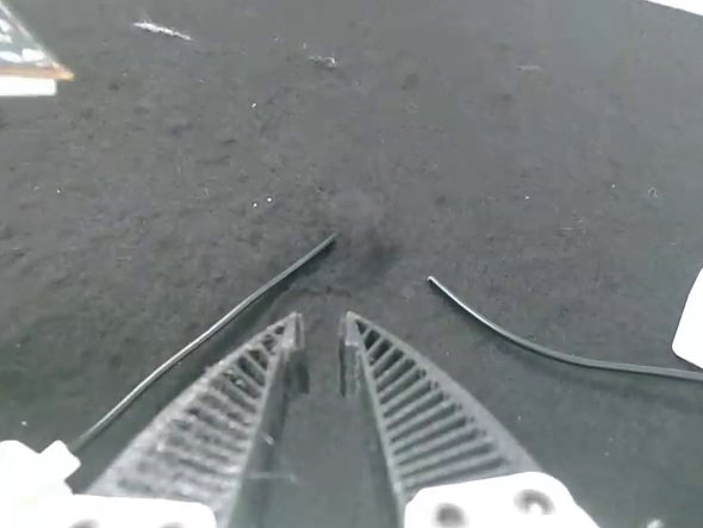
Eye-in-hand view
Compared with the point at (553,311), the point at (557,154) is farther from the lens by 49mm.
The camera is separated from the point at (412,86) by 293mm.
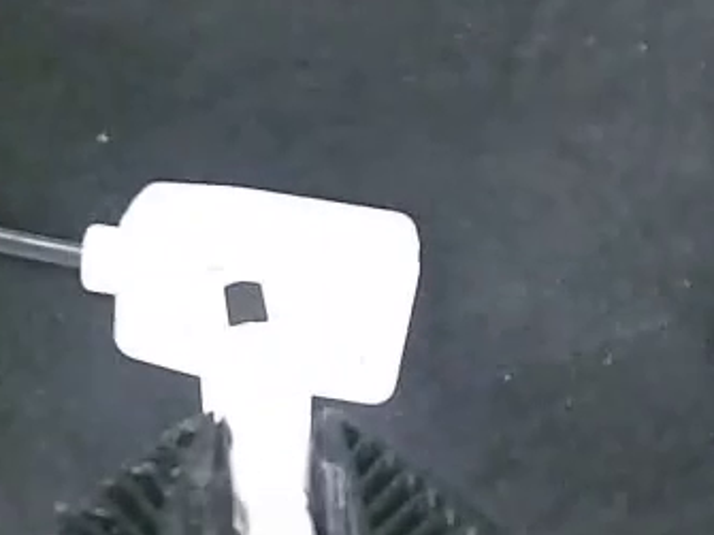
Compared with the point at (237,391), the point at (329,124) is farther from the lens by 33mm.
The camera is separated from the point at (92,418) by 186mm.
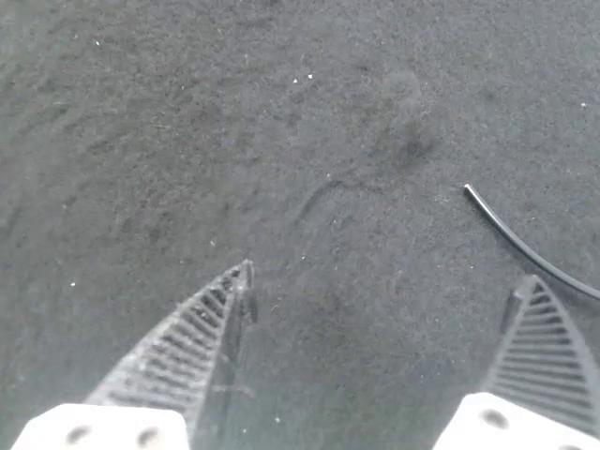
The camera is separated from the point at (257,82) by 182mm.
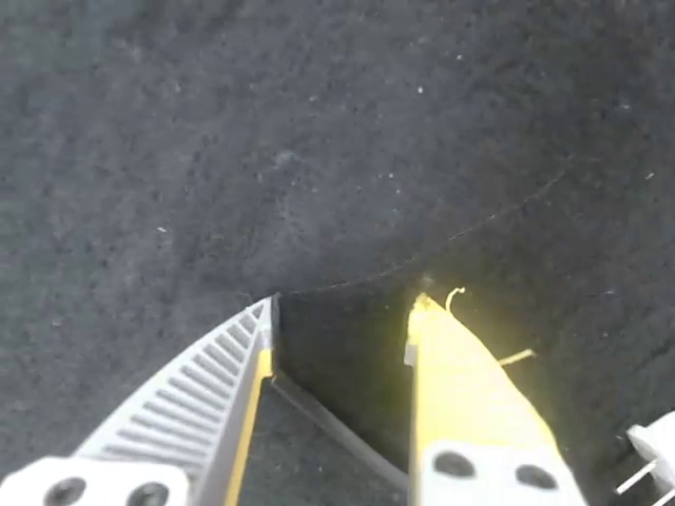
The camera is separated from the point at (374,124) by 140mm.
